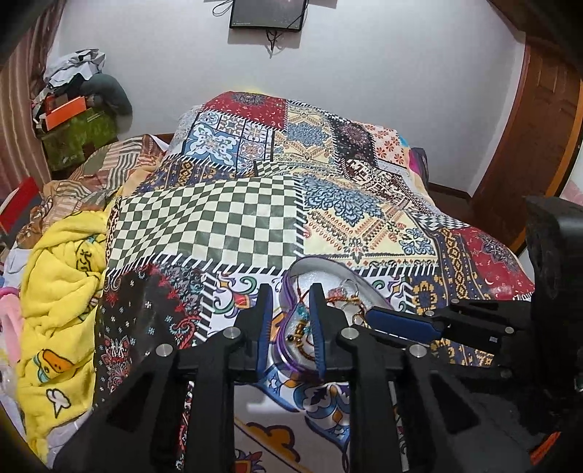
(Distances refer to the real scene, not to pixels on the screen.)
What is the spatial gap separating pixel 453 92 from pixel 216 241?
1.859 meters

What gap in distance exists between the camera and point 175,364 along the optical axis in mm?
61

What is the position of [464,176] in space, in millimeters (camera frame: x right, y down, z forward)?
(1644, -557, 1614)

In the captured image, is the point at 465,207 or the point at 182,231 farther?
the point at 465,207

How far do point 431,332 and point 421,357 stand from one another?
0.065 m

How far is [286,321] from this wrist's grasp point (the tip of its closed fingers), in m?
0.031

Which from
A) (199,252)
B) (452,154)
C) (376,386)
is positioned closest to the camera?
(376,386)

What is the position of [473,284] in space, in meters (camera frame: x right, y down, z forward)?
(0.255, 0.071, 0.232)

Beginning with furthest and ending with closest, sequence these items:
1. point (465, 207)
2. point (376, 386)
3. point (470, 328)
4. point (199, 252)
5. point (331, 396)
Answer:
point (465, 207)
point (199, 252)
point (331, 396)
point (470, 328)
point (376, 386)

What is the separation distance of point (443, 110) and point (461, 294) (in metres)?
1.665

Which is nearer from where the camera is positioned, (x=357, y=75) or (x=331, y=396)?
(x=331, y=396)

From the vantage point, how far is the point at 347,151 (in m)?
0.577

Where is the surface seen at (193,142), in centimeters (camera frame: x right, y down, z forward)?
(-21.6, -20.2, 42.5)

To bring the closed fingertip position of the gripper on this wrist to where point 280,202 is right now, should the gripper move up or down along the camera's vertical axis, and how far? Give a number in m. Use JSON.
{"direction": "up", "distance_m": 0.071}

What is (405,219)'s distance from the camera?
29.0 cm

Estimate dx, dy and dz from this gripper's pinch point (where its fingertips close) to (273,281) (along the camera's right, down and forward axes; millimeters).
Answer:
(-17, 9, 72)

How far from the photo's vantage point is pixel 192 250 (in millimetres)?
197

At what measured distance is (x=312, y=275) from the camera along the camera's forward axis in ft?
0.633

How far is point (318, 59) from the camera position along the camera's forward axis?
1.016 metres

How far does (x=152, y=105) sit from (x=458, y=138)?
231.7cm

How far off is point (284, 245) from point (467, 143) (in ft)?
6.752

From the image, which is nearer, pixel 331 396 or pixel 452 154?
pixel 331 396

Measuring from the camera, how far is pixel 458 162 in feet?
4.957

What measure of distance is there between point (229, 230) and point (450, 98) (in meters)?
1.825

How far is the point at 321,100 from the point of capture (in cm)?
121.7

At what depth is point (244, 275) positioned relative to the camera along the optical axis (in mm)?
200

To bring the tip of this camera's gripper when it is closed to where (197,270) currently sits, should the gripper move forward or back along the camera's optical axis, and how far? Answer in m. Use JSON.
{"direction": "forward", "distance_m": 0.060}
